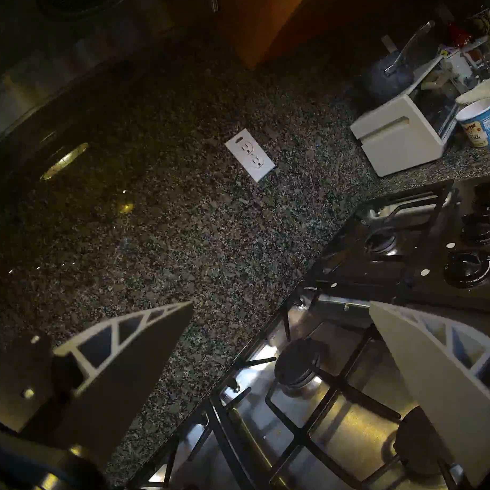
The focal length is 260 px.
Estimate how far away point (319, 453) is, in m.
0.241
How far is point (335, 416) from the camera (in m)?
0.271
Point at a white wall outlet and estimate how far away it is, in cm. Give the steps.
Position in the image: (250, 154)
Edge pixels: (234, 135), (266, 175)
Apparent span = sqrt((266 - 234)**2 + (175 - 135)**2) = 51 px
True span ~ 11.4 cm
Depth = focal length * true span / apparent span = 260 * 11.4 / 51 = 58.1 cm
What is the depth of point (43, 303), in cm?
38.4
